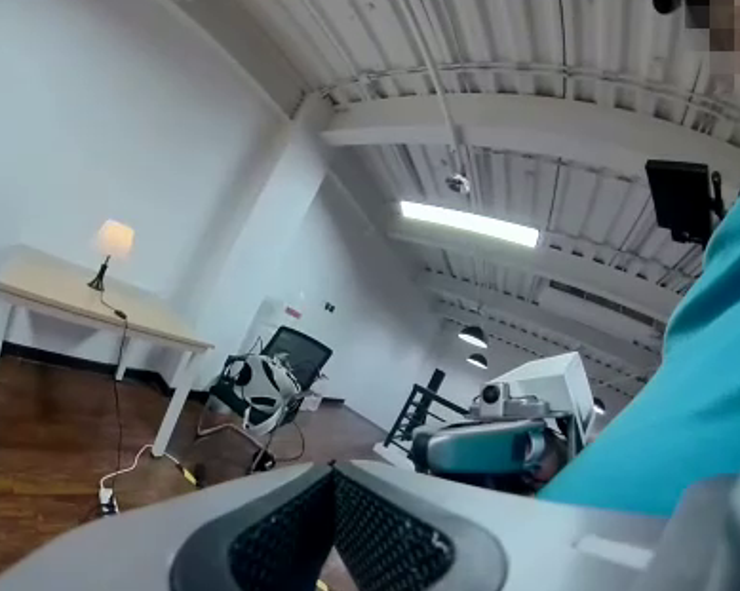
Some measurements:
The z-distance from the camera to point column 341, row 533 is 0.089m.
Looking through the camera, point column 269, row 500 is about 0.070m away.
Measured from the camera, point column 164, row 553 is 0.038m away.
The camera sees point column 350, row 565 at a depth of 0.083m.
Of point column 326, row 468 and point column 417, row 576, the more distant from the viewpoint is point column 326, row 468.
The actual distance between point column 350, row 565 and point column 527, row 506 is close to 0.069m.
